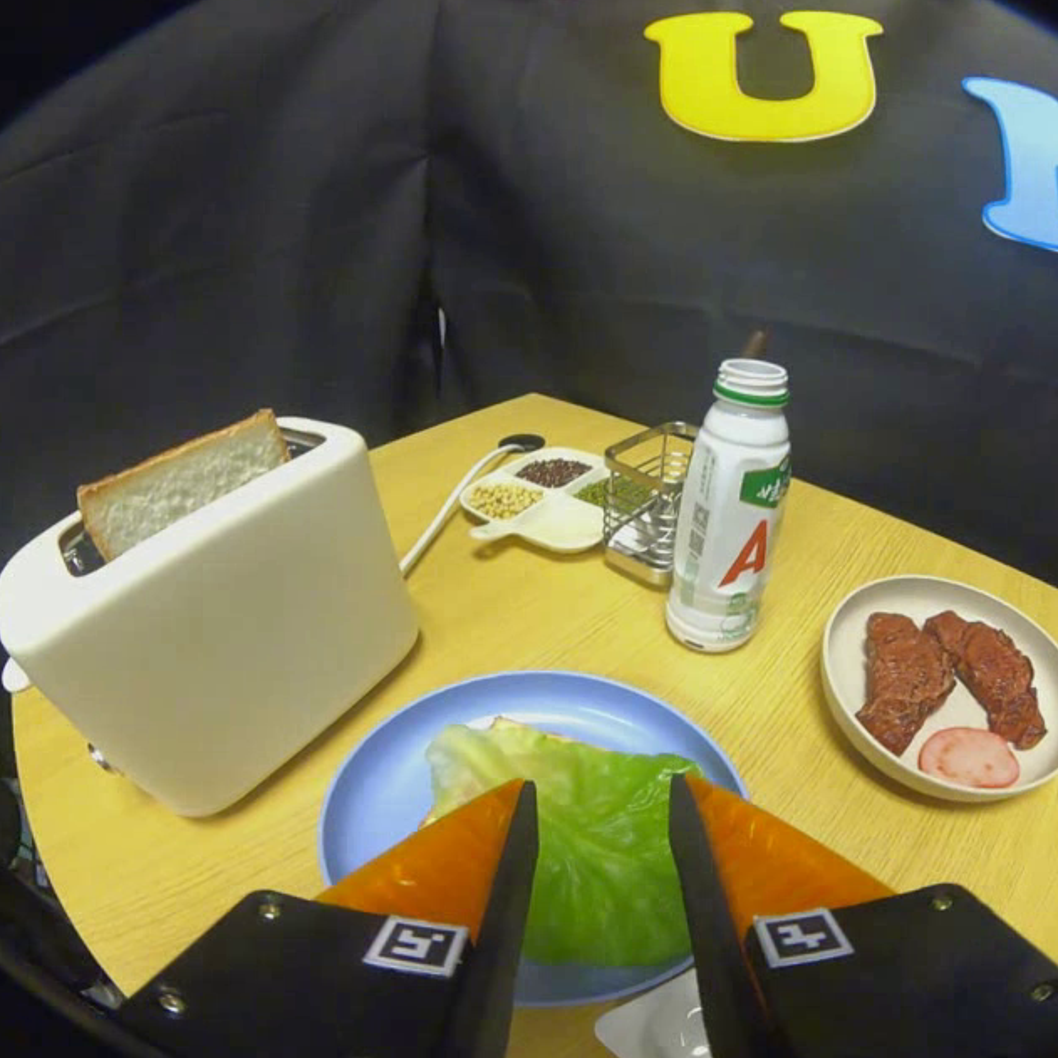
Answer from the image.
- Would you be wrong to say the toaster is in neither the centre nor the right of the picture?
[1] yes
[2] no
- 2
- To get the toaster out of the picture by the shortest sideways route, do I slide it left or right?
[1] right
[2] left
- 2
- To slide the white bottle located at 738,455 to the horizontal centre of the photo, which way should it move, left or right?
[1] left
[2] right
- 1
